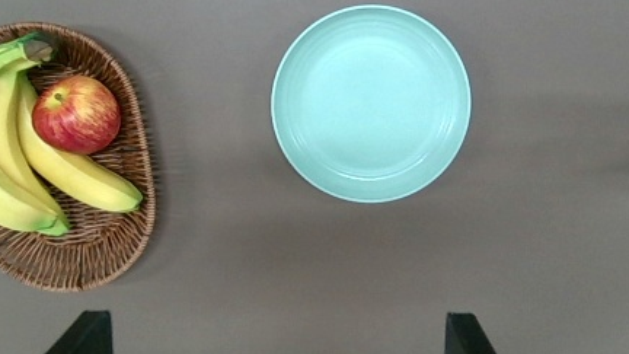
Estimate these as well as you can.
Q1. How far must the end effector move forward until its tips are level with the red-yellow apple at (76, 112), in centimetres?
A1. Around 36.0 centimetres

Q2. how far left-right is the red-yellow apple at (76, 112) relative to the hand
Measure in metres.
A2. 0.212 metres to the left

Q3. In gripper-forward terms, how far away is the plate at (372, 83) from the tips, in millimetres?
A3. Around 417 millimetres

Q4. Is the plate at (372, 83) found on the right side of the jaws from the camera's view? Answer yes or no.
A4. Yes

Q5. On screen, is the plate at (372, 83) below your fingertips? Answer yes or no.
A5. No

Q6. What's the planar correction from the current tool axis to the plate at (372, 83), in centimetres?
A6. 6.6 centimetres to the right / 5.4 centimetres up

